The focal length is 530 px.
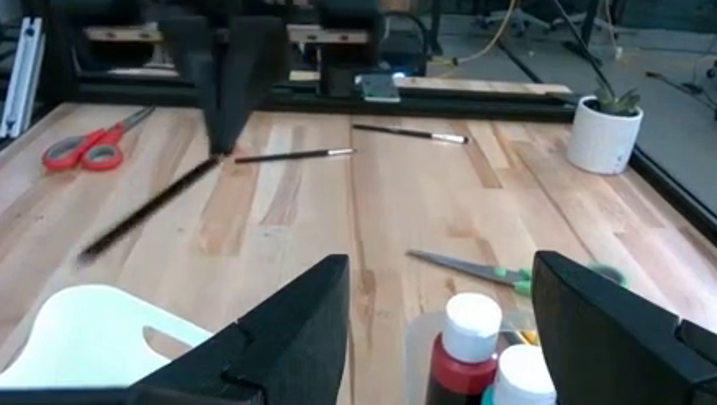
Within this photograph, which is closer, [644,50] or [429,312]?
[429,312]

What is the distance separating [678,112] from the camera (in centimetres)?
341.4

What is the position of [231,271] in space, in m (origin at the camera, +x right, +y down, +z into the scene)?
(-0.100, 0.054, 0.435)

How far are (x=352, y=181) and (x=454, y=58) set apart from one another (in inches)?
140.02

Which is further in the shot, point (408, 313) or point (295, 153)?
point (295, 153)

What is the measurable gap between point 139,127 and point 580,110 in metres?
0.529

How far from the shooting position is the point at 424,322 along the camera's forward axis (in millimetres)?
390

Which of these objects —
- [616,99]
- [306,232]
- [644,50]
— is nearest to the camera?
[306,232]

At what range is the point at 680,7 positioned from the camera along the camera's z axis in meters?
4.356

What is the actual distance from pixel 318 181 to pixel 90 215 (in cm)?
21.2

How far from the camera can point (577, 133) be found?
0.625m

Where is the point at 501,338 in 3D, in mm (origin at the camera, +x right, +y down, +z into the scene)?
(102, 97, 374)

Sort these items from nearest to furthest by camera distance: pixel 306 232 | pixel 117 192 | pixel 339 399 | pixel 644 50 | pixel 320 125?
pixel 339 399 < pixel 306 232 < pixel 117 192 < pixel 320 125 < pixel 644 50

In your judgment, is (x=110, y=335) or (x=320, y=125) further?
(x=320, y=125)

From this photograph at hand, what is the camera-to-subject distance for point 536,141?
2.256 feet

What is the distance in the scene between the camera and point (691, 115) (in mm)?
3363

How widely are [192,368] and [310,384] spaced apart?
0.060 feet

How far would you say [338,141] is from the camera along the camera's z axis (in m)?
0.657

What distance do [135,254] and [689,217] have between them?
533 millimetres

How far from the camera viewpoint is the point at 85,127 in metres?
0.656

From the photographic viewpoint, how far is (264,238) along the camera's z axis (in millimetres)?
475

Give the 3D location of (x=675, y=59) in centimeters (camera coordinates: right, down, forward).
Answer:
(284.9, -128.2, 452.5)

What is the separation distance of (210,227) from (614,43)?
5088 millimetres
